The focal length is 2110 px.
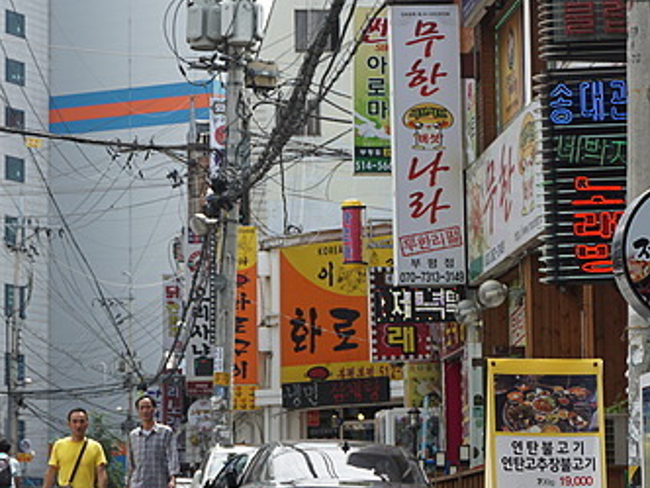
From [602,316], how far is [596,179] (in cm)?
174

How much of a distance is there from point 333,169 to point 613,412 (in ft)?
141

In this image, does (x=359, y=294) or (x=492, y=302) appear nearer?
(x=492, y=302)

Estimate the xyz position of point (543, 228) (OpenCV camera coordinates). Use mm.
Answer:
(2006, -142, 19635)

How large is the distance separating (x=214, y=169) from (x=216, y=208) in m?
6.88

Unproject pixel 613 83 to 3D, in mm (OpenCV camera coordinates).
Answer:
(2589, -1439, 19242)

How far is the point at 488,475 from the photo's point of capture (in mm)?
11042

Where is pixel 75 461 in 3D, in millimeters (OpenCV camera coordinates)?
(-2279, 1986, 19188)

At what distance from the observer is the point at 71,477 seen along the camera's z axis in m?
19.2

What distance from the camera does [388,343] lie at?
34.1 metres

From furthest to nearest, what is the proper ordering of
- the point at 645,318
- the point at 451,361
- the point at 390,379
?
the point at 390,379
the point at 451,361
the point at 645,318

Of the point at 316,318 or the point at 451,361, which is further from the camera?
the point at 316,318

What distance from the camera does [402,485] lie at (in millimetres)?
17729

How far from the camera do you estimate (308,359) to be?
162 feet

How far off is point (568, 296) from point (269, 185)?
46.4 meters

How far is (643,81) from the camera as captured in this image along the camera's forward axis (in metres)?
13.2

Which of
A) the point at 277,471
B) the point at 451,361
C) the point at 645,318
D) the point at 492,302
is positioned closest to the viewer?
the point at 645,318

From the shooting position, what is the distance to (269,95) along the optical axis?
151ft

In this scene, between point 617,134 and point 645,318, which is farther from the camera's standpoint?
point 617,134

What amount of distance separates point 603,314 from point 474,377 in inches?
220

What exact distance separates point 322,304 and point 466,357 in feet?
74.4

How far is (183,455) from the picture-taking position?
6909 cm

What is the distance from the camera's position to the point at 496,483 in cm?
1098
